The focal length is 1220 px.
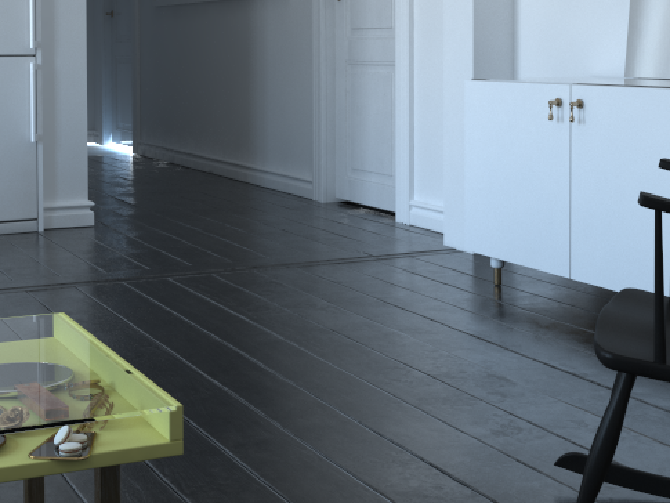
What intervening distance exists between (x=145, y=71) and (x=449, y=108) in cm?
466

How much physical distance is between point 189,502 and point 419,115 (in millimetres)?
3580

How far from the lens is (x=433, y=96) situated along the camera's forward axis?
558cm

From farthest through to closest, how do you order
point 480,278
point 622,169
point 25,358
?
1. point 25,358
2. point 480,278
3. point 622,169

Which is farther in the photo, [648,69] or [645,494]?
[648,69]

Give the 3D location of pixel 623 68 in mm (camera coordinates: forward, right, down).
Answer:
(4410, 1049, -665)

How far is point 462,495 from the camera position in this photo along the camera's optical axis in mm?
2420

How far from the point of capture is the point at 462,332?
3719 millimetres

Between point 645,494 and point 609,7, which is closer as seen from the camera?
point 645,494

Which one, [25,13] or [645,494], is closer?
[645,494]

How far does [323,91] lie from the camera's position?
6537 mm

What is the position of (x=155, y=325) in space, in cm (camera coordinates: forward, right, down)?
(379, -55, 22)

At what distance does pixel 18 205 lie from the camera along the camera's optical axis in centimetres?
555

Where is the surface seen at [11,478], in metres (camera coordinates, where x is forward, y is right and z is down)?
(1.51, -0.39, 0.27)

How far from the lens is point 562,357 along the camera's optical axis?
11.3 ft

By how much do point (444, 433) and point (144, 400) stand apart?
5071mm

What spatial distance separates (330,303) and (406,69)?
193 centimetres

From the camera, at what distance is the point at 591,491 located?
76.7 inches

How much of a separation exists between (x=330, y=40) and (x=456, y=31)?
1.62 meters

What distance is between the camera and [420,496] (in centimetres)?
241

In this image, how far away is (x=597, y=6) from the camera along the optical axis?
4500mm

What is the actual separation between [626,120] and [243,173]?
426 cm

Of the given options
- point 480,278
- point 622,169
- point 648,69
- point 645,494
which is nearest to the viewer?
point 645,494
